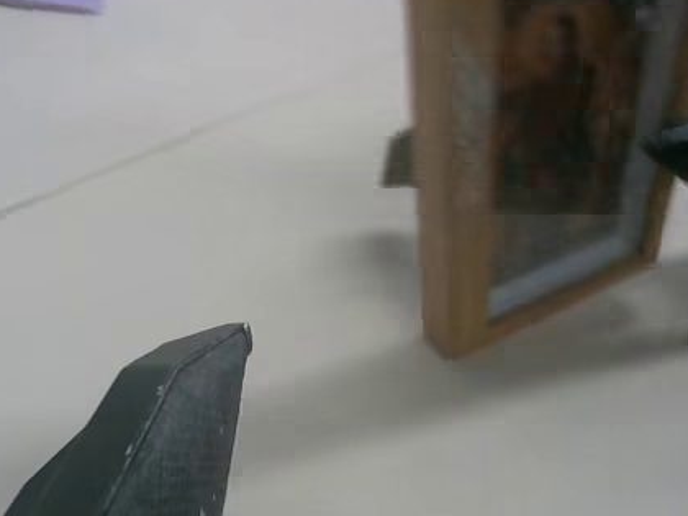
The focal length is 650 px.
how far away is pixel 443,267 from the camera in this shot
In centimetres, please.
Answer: 24.8
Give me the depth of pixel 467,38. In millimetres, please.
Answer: 199
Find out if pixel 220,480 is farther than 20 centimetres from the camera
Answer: no
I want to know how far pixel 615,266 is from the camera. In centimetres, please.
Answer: 30.6
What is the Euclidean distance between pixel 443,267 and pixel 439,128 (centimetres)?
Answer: 5.7
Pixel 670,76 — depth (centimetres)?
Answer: 25.9
